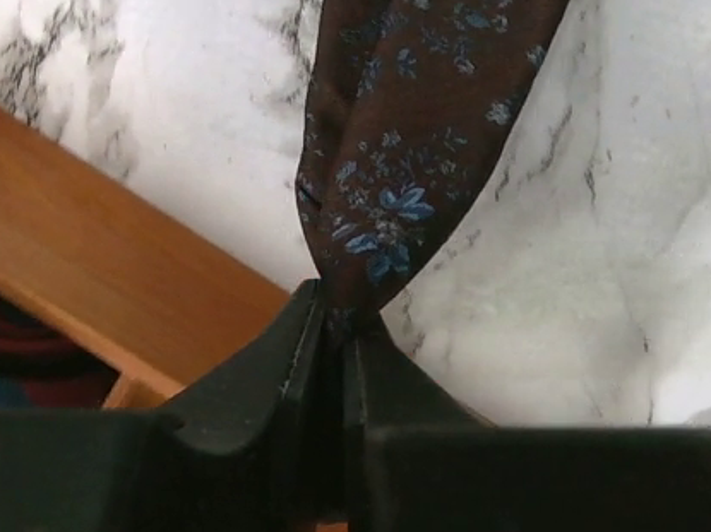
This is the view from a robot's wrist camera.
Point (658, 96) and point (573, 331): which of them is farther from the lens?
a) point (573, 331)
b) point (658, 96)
a) point (573, 331)
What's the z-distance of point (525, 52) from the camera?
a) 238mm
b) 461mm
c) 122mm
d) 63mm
c) 122mm
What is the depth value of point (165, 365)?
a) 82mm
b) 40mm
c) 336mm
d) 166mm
d) 166mm
